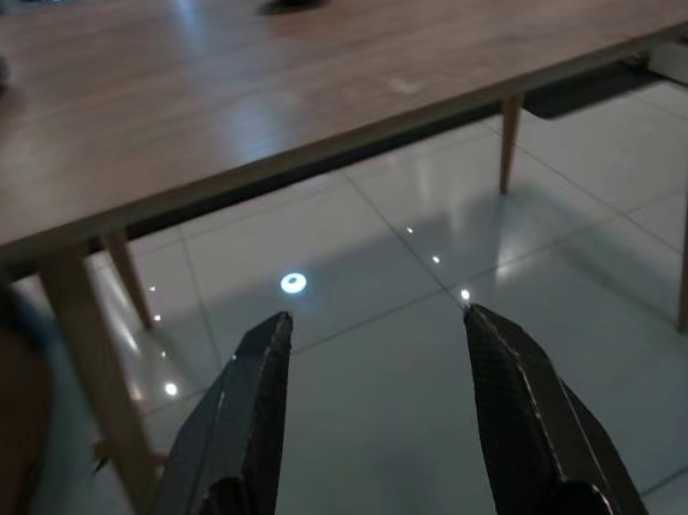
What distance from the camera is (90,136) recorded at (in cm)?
34.7

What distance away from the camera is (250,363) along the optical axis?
0.283 ft

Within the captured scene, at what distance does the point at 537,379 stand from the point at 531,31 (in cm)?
41.6

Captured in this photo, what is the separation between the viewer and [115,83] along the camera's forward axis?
1.387ft

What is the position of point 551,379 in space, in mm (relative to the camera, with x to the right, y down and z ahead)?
(34, 20, 80)

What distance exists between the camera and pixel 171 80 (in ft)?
1.359

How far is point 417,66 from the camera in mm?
383

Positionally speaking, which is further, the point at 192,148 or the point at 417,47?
the point at 417,47

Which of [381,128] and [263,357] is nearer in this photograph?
[263,357]

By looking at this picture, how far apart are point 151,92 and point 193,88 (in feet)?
0.115

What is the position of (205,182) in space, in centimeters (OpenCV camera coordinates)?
(-8.2, -4.4, 29.1)

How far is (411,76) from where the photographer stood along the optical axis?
37.0 centimetres

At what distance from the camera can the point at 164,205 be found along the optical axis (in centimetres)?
28.7

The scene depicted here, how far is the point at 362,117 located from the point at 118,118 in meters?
0.184

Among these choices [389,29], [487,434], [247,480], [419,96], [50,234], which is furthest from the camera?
[389,29]

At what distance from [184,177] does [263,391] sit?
0.236m

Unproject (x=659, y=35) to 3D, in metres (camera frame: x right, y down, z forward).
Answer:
(0.249, -0.176, 0.392)

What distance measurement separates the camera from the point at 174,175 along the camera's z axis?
0.296 meters

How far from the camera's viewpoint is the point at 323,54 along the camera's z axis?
424mm

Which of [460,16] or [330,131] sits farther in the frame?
[460,16]

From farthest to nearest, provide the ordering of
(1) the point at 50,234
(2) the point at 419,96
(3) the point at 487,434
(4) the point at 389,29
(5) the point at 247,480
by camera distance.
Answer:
(4) the point at 389,29 > (2) the point at 419,96 > (1) the point at 50,234 > (3) the point at 487,434 > (5) the point at 247,480

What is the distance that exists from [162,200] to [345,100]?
0.482 feet

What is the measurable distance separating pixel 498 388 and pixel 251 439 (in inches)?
1.71
